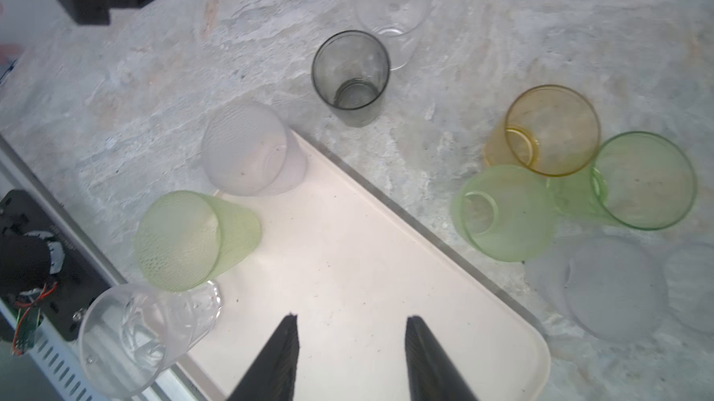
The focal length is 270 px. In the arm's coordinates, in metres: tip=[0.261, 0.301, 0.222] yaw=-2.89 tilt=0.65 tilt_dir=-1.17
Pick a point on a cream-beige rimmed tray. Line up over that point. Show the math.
Cream-beige rimmed tray: pixel (341, 267)
Where the gripper would land: (369, 260)
Error right in the picture ≈ -0.031 m
Error up in the picture ≈ -0.008 m
Picture right, in the arm's axes = (cos(yaw), sin(yaw)) = (cos(-2.89), sin(-2.89)) = (-0.969, -0.249)
Picture up, in the arm's axes = (-sin(yaw), cos(yaw)) = (0.249, -0.969)
Move = error right * picture right + error up * picture up = -0.031 * (-0.969, -0.249) + (-0.008) * (0.249, -0.969) = (0.028, 0.015) m
New position = tip + move = (0.261, 0.301) + (0.028, 0.015) = (0.289, 0.316) m
Length of the move = sqrt(0.028^2 + 0.015^2) = 0.032 m
Lined up to begin with (within 0.02 m)? 0.032 >= 0.02, so no
